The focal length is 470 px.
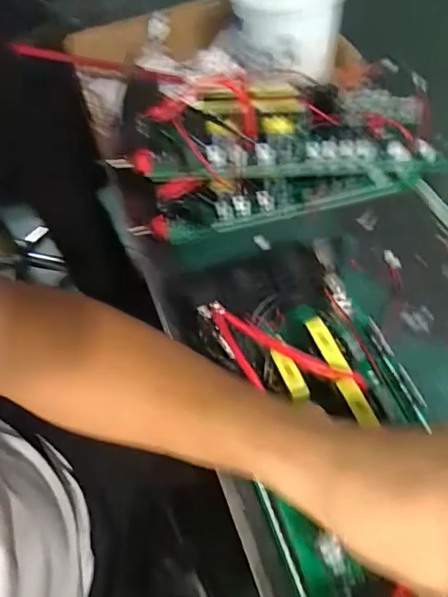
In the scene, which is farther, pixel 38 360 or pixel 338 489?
pixel 38 360

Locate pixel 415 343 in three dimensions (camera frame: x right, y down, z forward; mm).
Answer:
(150, 34, 363)

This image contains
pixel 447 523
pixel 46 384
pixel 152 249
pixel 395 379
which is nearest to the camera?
pixel 447 523

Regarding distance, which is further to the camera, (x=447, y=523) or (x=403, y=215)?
(x=403, y=215)

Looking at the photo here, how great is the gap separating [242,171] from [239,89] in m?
0.076

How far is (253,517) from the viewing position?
1.079 feet

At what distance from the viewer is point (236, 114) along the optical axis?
40.2cm

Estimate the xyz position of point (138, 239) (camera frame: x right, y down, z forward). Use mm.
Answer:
(-80, -57, 454)

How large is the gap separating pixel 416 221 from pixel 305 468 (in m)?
0.281

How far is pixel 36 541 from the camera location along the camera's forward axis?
1.219 ft

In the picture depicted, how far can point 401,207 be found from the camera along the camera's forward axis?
1.429 ft

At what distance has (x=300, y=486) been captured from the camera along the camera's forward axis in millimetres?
235

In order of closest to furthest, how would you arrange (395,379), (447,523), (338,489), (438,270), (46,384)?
(447,523) → (338,489) → (46,384) → (395,379) → (438,270)

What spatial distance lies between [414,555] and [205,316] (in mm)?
201

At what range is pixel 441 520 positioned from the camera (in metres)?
0.207

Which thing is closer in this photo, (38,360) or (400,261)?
(38,360)

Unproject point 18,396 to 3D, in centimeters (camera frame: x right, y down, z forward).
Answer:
(-12.6, 6.0, 30.4)

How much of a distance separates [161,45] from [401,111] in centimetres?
35.4

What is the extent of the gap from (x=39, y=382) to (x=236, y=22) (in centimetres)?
43.3

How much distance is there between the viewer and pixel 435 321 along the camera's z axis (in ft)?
1.228

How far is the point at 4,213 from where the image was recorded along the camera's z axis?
1.248 metres

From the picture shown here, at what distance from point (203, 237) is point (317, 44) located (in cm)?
28.6

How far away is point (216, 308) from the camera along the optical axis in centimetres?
35.4
